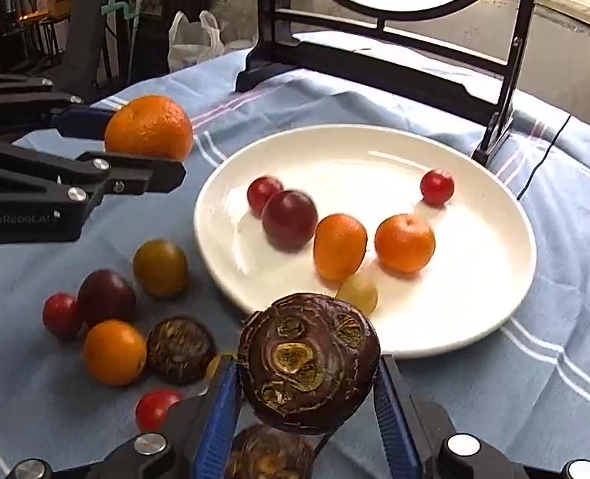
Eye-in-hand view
How much distance separates the camera from point [216, 5]?
[A] 2440 millimeters [B] 1512 millimeters
Answer: B
Depth check: which is nearer the camera, the dark brown wrinkled fruit at [310, 362] or the red tomato at [62, 315]?
[A] the dark brown wrinkled fruit [B] the red tomato
Answer: A
What's the camera's distance to the plate at [495, 288]?
[A] 263 millimeters [B] 411 millimeters
Answer: A
Point [282, 410] vs point [242, 44]: is the first one nearer the camera?
[A] No [B] Yes
Answer: B
how far away is point [349, 242] from the camera in this shot
[A] 525 millimeters [B] 178 millimeters [C] 366 millimeters [D] 255 millimeters
Answer: D
Tell me: point [71, 214] or point [539, 157], which is nearer the camera?
[A] point [71, 214] [B] point [539, 157]
Answer: A
From this vantage point, how far off is point [447, 281]?
[A] 129 millimeters [B] 59 millimeters [C] 280 millimeters [D] 27 millimeters
Answer: C
Distance from the plate at [495, 288] to the dark brown wrinkled fruit at [310, 362]?
[A] 123 millimeters [B] 74 millimeters [C] 205 millimeters [D] 45 millimeters
Answer: C
